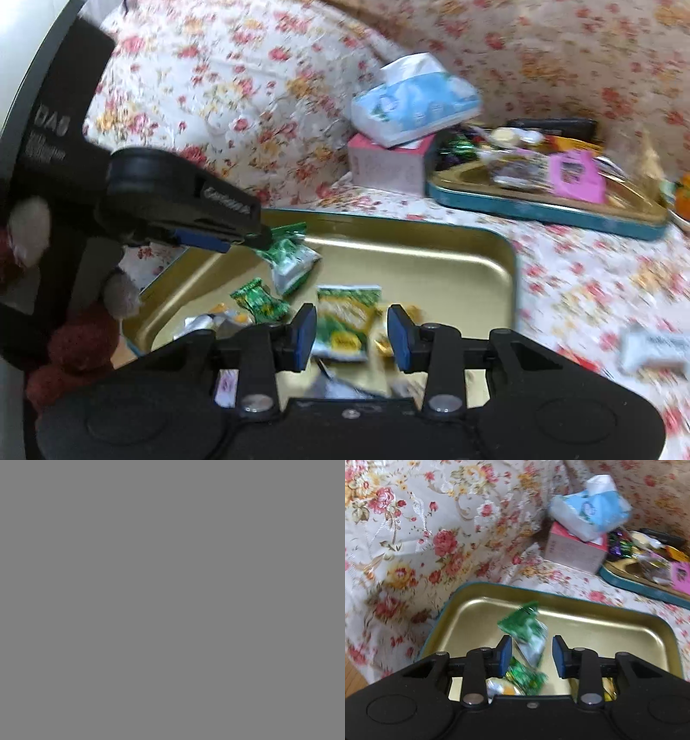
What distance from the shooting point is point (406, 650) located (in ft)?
0.609

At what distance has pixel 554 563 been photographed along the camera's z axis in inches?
13.79

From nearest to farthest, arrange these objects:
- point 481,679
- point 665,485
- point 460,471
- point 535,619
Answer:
point 481,679 → point 460,471 → point 535,619 → point 665,485

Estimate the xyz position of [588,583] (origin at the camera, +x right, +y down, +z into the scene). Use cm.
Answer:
(11.8, -2.8, 32.0)

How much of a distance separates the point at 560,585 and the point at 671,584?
8.25 inches

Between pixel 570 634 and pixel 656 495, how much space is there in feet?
1.152

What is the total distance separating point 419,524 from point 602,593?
281mm

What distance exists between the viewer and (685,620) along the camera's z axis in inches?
10.46

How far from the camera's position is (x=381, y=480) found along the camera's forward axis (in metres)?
0.126

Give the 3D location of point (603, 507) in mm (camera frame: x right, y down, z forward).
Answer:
(141, -153, 281)

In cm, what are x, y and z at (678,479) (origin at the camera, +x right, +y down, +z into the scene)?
(31.5, -23.9, 24.2)

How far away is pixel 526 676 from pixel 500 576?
0.590 ft

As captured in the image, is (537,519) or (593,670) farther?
(537,519)

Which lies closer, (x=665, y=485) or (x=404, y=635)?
(x=404, y=635)

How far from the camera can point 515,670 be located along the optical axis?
205mm

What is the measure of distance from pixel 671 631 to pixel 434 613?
31.3 centimetres

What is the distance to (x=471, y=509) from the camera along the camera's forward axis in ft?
0.622

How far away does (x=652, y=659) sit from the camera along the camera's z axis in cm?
22.6

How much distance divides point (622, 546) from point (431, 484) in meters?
0.321

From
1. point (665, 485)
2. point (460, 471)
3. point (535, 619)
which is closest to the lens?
point (460, 471)

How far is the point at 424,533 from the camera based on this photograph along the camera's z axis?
15.7cm

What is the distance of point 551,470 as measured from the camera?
0.300 m

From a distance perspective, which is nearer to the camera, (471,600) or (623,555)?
(471,600)
